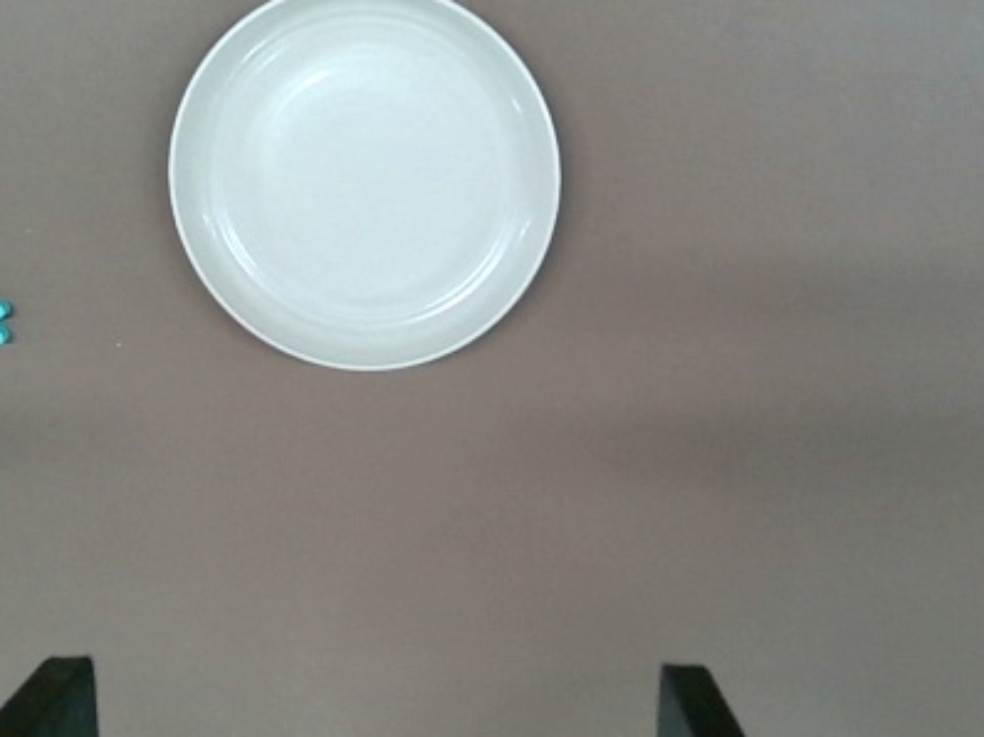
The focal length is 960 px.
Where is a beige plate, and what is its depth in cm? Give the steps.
Location: (364, 174)
Opposite edges: (166, 175), (559, 175)
Span in the image = 559 − 166 = 393 px
Physical span ≈ 19.9 cm
Distance = focal length × physical span ÷ span in the image = 960 × 19.9 ÷ 393 = 48.6 cm
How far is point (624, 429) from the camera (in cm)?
55.3
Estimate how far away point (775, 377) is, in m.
0.547
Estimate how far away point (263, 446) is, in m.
0.551
